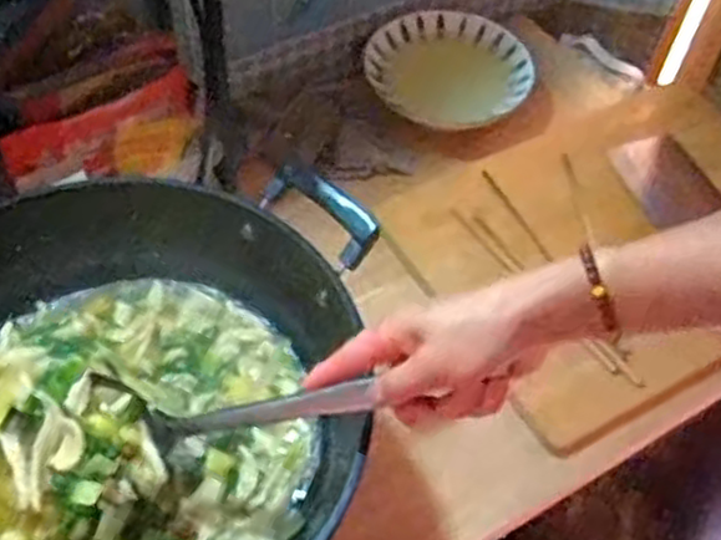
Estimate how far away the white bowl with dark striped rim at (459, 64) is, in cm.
102.4
